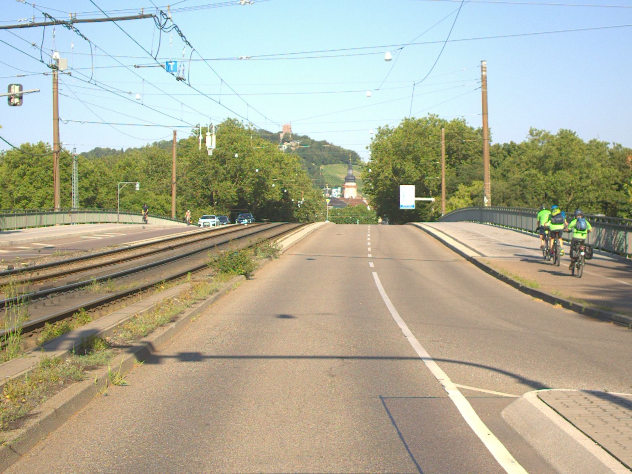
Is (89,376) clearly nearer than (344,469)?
No

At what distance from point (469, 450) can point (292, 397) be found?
2.91 meters

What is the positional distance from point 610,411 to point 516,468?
175cm

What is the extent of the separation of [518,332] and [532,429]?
946 centimetres

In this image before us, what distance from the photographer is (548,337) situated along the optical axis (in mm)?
18391

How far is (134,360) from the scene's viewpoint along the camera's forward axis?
1392 cm

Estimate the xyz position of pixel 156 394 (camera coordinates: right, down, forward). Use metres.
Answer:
(-1.43, 1.40, 12.14)

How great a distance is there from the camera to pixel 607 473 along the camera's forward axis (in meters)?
7.91

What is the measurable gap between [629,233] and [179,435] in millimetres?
35004

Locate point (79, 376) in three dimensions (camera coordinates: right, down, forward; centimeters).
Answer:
(-207, 121, 1184)

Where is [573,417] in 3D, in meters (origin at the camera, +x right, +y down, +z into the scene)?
(1.90, 1.32, 9.98)

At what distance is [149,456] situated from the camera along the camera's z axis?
8.90m

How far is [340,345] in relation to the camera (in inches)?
673

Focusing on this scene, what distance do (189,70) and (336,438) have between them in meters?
31.0

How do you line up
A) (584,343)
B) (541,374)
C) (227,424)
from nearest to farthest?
(227,424) < (541,374) < (584,343)

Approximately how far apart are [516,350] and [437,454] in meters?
7.46

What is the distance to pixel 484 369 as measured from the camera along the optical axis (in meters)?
14.4

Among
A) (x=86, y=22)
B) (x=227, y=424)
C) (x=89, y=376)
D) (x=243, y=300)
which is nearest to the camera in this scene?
(x=227, y=424)

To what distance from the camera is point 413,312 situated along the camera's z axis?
22929mm

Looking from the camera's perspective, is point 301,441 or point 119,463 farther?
point 301,441

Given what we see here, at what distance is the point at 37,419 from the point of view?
9.36 meters

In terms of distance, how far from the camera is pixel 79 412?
406 inches

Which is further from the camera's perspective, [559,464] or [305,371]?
[305,371]
